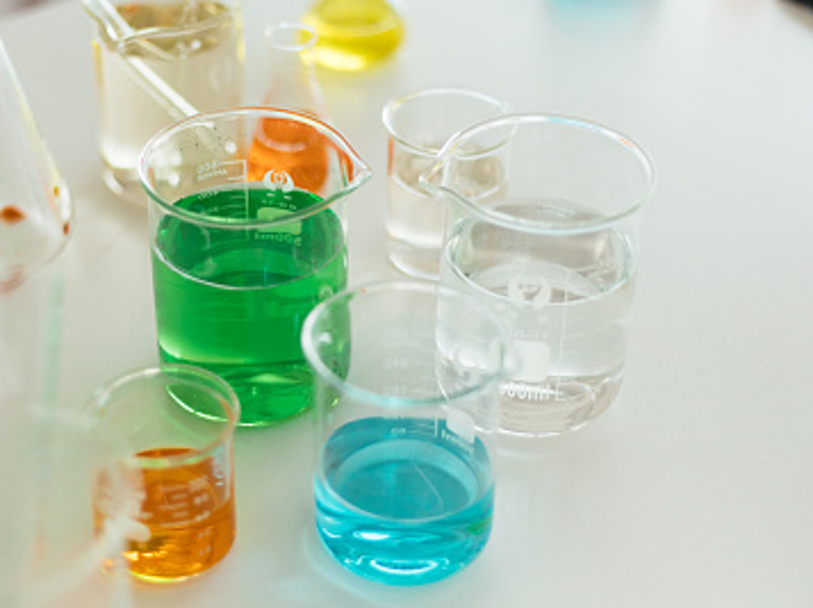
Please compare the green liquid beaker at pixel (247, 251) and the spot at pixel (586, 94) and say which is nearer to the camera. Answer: the green liquid beaker at pixel (247, 251)
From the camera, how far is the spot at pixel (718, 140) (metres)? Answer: about 0.936 metres
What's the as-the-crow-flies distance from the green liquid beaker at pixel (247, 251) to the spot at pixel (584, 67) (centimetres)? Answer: about 27.9 centimetres
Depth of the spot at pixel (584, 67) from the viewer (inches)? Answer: about 38.9 inches
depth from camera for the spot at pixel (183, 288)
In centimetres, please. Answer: about 75.7 centimetres
